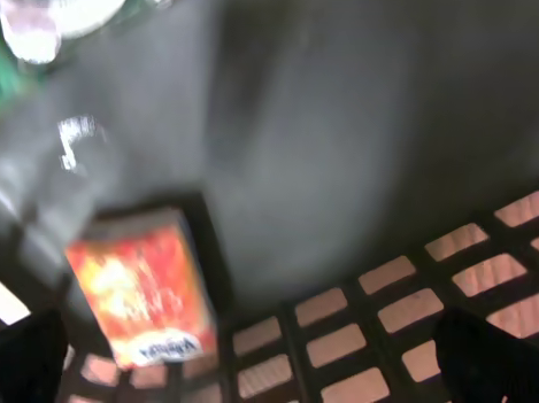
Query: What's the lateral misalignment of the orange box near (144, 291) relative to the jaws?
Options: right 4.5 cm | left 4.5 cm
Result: left 4.5 cm
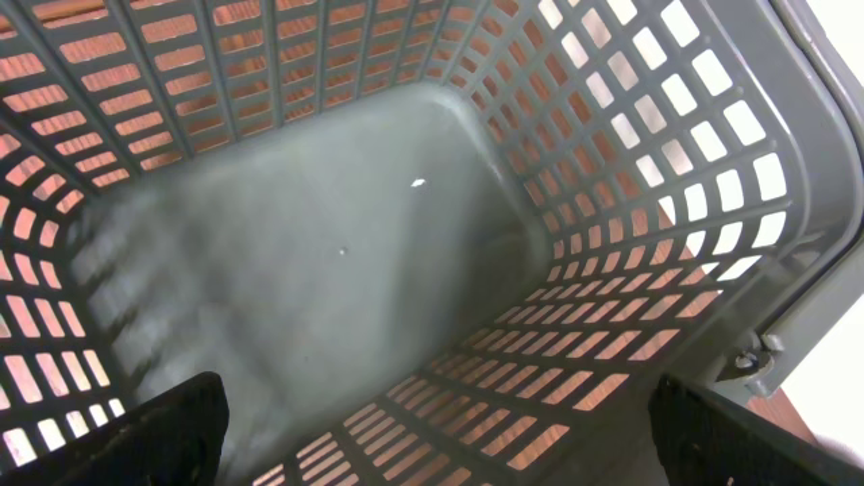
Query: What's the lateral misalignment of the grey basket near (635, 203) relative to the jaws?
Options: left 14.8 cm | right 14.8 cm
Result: right 14.8 cm
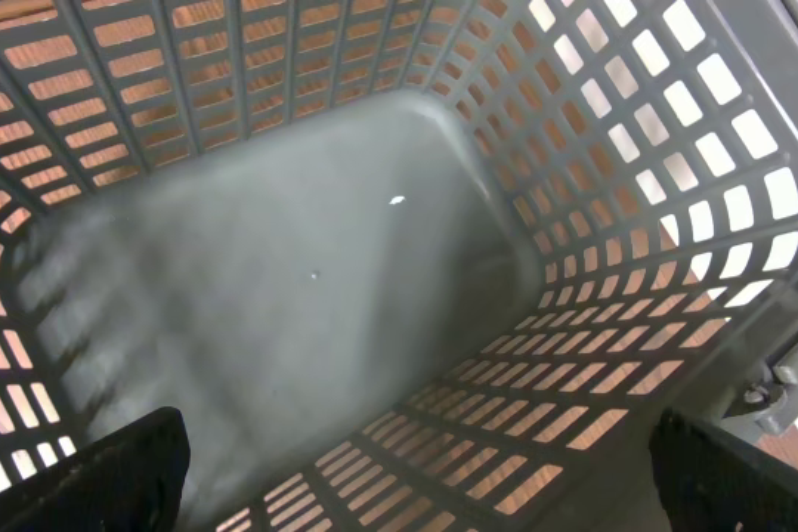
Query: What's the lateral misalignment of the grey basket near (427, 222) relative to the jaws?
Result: right 1.0 cm
